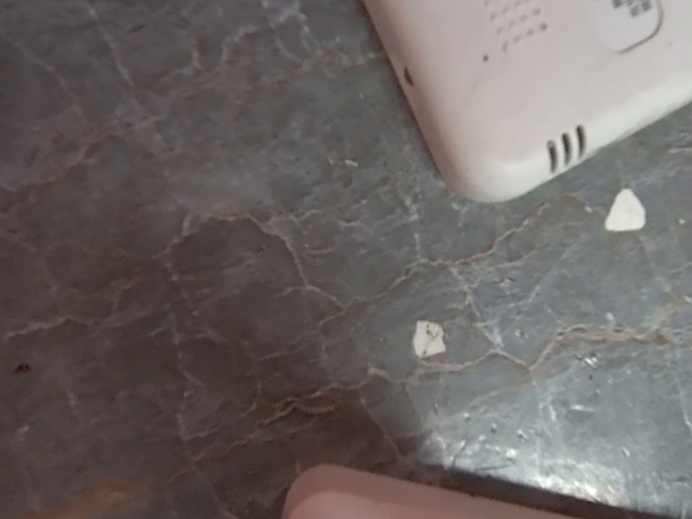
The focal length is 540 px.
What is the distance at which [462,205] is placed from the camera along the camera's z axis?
0.108 m

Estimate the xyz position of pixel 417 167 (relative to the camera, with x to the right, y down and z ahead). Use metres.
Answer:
(0.014, -0.017, 0.107)

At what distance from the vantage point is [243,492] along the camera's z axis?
0.347 ft

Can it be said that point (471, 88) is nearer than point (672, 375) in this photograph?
Yes

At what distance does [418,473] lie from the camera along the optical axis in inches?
4.28

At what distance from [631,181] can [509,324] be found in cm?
3.8

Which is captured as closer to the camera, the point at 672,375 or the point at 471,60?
the point at 471,60

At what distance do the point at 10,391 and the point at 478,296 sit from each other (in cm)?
9.0

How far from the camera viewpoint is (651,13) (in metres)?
0.094

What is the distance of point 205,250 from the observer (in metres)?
0.104

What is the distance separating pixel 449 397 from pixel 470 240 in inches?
1.18

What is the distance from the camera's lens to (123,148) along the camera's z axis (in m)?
0.103

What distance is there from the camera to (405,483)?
10.6 cm

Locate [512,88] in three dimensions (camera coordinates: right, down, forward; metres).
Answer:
(0.028, -0.027, 0.092)

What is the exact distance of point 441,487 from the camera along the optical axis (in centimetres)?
10.9

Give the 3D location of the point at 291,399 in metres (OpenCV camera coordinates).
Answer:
(-0.010, 0.026, 0.106)

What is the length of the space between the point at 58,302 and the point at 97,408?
0.020 m

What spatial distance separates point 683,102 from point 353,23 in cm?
6.3

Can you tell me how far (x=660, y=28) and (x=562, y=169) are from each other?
27mm

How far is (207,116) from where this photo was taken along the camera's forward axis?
4.09 inches
